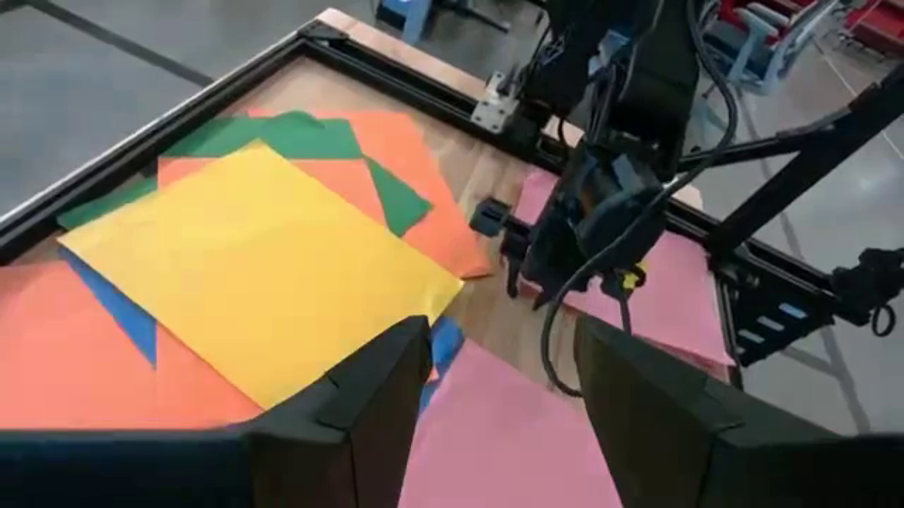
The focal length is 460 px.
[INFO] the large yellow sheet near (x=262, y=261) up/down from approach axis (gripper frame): down: 10.7 centimeters
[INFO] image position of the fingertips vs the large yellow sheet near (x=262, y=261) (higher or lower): lower
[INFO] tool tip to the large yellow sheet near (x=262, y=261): 41.4 centimeters
